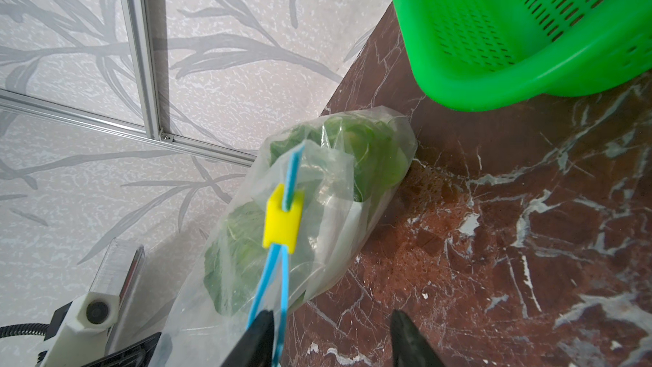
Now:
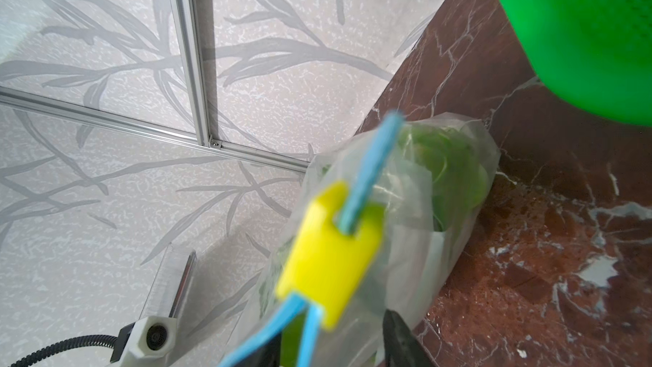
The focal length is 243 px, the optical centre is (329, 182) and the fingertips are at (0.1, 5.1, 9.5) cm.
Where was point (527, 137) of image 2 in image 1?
[433, 130]
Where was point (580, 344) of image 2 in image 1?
[458, 279]
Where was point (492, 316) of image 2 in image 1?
[408, 272]
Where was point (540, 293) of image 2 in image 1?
[437, 247]
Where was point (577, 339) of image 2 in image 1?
[456, 276]
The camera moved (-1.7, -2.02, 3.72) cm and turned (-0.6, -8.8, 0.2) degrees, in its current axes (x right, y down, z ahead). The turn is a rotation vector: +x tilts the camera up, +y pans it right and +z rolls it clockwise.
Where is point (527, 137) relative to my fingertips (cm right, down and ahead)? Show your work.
In image 1: (433, 130)
Lens distortion: small
Corrected for the turn = (433, 130) rotated by (0.6, 8.8, -0.2) degrees = (481, 122)
Parallax in x = 481 - 527 = -46 px
Pixels from centre = 481 - 329 = 152 px
Depth = (focal length * move right - pixels from centre * move ahead) / parallax = (243 * (-1.7) - 152 * 3.72) / (-46) = (-413.1 - 565.44) / (-46) = -978.54 / (-46) = 21.3 cm
Right of the camera: about 17.4 cm
Down from the camera: about -3.7 cm
Offset = (right, down, depth) - fingertips = (17.4, -3.7, 21.3) - (0.1, 5.1, 9.5) = (17.3, -8.8, 11.8) cm
Is that point where the fingertips would close? no
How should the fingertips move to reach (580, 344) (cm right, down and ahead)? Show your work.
In image 1: (458, 279)
Lens distortion: small
Corrected for the turn = (458, 279) rotated by (0.6, 8.8, -0.2) degrees = (510, 285)
Parallax in x = 510 - 580 = -70 px
Pixels from centre = 510 - 329 = 181 px
Depth = (focal length * move right - pixels from centre * move ahead) / parallax = (243 * (-1.7) - 181 * 3.72) / (-70) = (-413.1 - 673.32) / (-70) = -1086.42 / (-70) = 15.5 cm
Right of the camera: about 16.1 cm
Down from the camera: about 9.6 cm
Offset = (right, down, depth) - fingertips = (16.1, 9.6, 15.5) - (0.1, 5.1, 9.5) = (16.0, 4.5, 6.0) cm
Is that point where the fingertips would close? no
